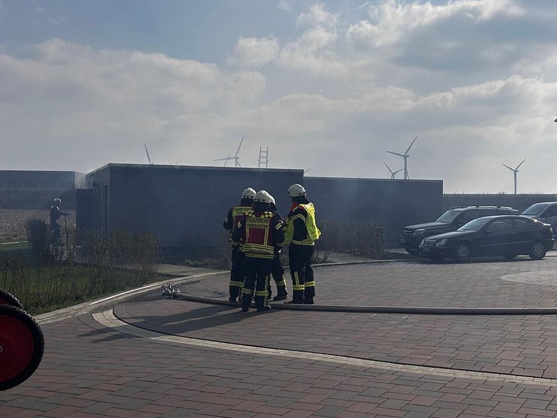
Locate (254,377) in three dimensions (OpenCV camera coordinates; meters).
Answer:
(-0.21, 1.54, 7.41)

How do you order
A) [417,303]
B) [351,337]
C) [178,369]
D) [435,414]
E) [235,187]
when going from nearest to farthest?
[435,414] → [178,369] → [351,337] → [417,303] → [235,187]

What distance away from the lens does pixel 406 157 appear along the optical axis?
55.4 metres

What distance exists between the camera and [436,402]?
6295 millimetres

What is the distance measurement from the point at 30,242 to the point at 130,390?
2146 centimetres

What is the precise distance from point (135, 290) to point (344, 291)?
3883mm

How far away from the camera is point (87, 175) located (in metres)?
33.1

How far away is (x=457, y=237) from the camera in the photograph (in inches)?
844

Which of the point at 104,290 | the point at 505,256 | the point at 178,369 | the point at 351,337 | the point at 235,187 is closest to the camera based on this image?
the point at 178,369

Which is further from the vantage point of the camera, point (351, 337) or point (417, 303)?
point (417, 303)

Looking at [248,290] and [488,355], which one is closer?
[488,355]

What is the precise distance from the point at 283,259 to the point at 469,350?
12.4 meters

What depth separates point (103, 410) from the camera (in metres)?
6.42

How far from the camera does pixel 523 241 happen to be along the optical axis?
2204 centimetres

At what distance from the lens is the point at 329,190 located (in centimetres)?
3161

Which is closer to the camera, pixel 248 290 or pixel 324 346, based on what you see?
pixel 324 346

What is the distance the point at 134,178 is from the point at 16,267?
11.3 meters

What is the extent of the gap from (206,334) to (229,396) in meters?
3.34

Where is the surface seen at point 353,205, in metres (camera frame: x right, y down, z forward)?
(2.99, -0.14, 31.90)

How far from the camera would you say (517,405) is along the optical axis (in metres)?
6.11

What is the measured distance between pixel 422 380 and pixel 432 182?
87.3 ft

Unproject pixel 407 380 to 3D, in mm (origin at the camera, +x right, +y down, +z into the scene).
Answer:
(1152, 1540, 7098)

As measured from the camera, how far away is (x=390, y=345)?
348 inches
